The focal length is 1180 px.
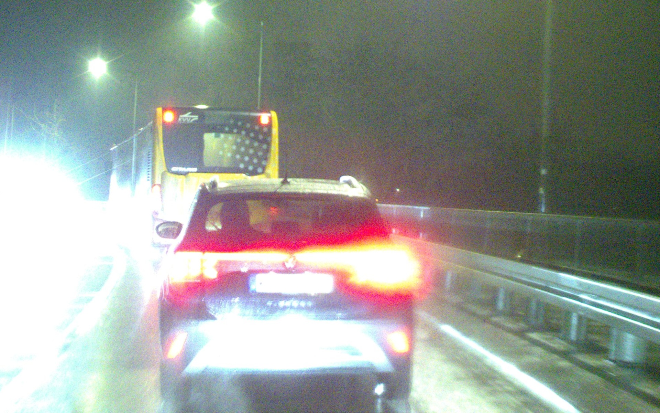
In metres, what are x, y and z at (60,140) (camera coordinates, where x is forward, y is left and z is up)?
(75.33, 17.08, 3.89)

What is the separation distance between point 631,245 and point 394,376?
1082cm

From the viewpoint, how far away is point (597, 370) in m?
9.13

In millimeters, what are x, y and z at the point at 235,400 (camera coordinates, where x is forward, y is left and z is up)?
(6901, 540, -1154)

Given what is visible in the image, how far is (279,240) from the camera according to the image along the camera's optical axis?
7.00m

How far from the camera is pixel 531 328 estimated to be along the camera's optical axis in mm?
12015

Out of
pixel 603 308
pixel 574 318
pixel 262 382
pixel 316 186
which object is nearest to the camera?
pixel 262 382

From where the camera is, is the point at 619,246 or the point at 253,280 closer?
the point at 253,280

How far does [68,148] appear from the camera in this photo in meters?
76.3

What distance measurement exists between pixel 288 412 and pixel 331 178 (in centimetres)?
140

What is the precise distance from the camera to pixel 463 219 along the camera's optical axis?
26074 mm

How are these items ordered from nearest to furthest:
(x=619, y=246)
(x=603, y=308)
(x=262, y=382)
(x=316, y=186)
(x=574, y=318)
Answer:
(x=262, y=382), (x=316, y=186), (x=603, y=308), (x=574, y=318), (x=619, y=246)

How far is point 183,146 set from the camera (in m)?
22.4

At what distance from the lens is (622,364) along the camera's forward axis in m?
9.15

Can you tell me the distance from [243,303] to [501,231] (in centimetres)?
1707

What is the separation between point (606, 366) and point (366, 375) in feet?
10.2

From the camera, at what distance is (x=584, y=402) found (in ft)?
26.0

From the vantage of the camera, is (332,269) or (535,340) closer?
(332,269)

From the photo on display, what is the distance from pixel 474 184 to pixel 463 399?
140ft

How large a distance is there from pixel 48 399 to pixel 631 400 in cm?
407

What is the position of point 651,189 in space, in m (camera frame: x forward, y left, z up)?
(57.42, -15.78, 0.64)

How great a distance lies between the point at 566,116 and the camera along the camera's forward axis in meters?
21.5

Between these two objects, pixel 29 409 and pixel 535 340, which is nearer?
pixel 29 409
